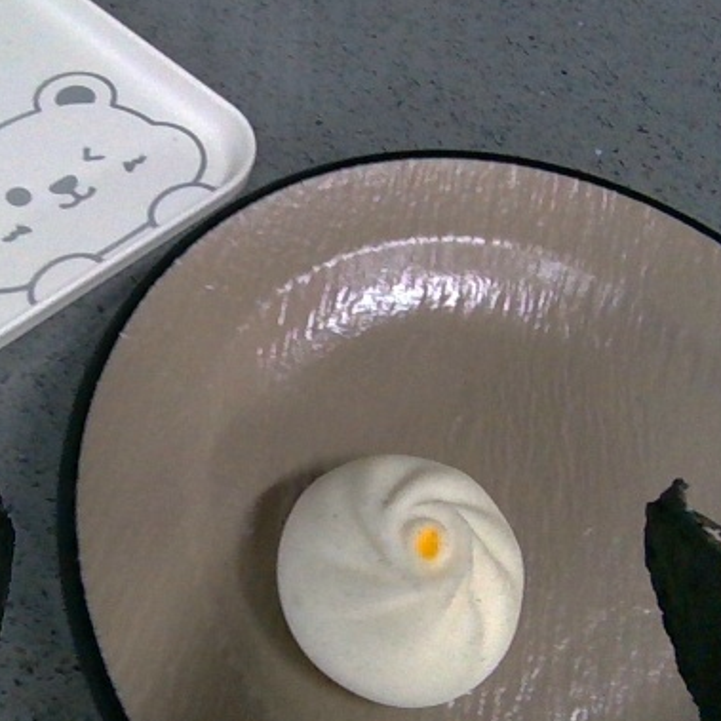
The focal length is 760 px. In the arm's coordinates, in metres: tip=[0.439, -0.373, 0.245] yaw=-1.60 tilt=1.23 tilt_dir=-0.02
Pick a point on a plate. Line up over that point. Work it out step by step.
Plate: at (518, 324)
Spot straight below the gripper: (290, 715)
Offset right in the picture ≈ 0.076 m
Offset up in the picture ≈ 0.117 m
Picture right, in the arm's axes = (cos(yaw), sin(yaw)) = (cos(-1.60), sin(-1.60)) = (-0.029, -1.000)
Picture up, in the arm's axes = (-sin(yaw), cos(yaw)) = (1.000, -0.029)
Move = offset right · picture right + offset up · picture up = 0.076 · (-0.029, -1.000) + 0.117 · (1.000, -0.029) = (0.115, -0.079) m
New position = tip + move = (0.439, -0.373) + (0.115, -0.079) = (0.554, -0.452) m
Length of the move = √(0.115² + (-0.079)²) = 0.140 m
Lined up before the move (within 0.02 m)? 0.140 ≥ 0.02, so no
